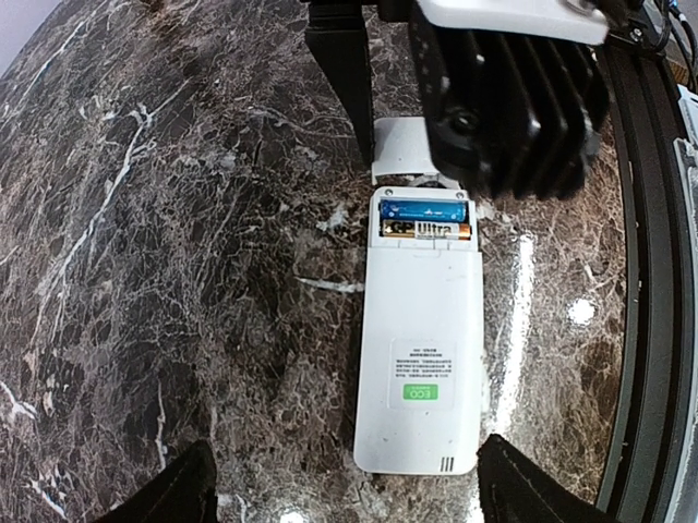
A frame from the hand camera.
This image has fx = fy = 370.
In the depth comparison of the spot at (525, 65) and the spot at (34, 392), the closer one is the spot at (525, 65).
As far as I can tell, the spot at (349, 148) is 21.1 cm from the camera.
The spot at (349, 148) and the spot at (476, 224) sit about 8.6 cm from each other.
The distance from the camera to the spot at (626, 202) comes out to 18.1 cm.
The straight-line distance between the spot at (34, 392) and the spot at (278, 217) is 21.1 cm.
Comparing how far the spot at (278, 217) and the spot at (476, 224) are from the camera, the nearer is the spot at (476, 224).
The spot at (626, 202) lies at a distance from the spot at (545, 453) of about 15.4 cm.
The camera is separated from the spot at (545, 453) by 14.8 cm.
